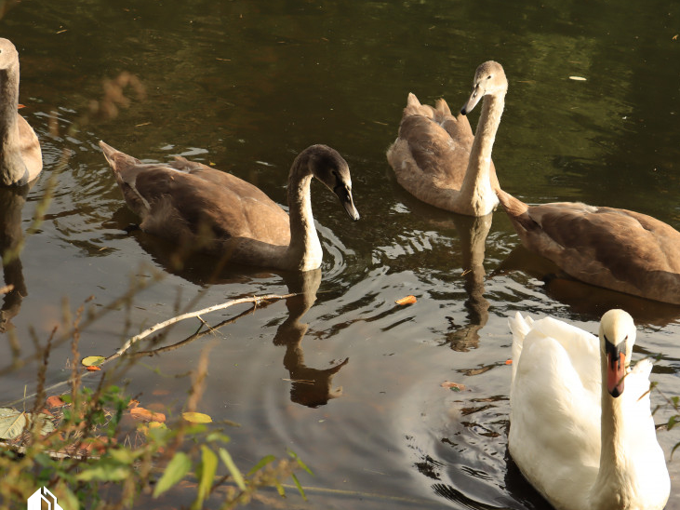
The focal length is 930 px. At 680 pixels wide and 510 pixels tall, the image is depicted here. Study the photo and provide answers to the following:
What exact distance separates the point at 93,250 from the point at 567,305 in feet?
13.4

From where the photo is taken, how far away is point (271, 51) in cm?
1275

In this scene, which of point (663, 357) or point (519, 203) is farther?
point (519, 203)

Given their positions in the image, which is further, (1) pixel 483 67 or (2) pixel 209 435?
(1) pixel 483 67

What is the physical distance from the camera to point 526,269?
8641 mm

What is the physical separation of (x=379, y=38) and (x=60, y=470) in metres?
11.7

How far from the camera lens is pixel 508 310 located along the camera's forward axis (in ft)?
25.3

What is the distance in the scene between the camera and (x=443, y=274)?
8.25m

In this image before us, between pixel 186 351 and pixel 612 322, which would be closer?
pixel 612 322

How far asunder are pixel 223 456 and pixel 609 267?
6.42 metres

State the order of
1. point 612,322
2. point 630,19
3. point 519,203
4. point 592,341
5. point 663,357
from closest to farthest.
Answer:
point 612,322 → point 592,341 → point 663,357 → point 519,203 → point 630,19

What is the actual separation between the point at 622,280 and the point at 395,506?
12.5 ft

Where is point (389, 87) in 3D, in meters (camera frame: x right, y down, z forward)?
(0.65, -2.22, 12.22)

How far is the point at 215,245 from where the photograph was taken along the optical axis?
816 cm

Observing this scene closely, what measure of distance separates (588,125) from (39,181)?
6622 millimetres

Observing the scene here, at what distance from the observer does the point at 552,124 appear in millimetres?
11590

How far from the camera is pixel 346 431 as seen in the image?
19.3ft

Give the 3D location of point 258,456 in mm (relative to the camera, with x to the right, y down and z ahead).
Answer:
(-488, 1204, 5576)

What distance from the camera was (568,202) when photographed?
9.17 metres

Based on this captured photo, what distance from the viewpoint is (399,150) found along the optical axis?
1020cm

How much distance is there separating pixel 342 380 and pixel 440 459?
1123mm

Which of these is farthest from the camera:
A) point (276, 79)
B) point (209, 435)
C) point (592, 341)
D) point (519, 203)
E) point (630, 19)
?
point (630, 19)

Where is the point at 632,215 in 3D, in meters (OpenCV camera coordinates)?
(2.66, -0.36, 8.36)
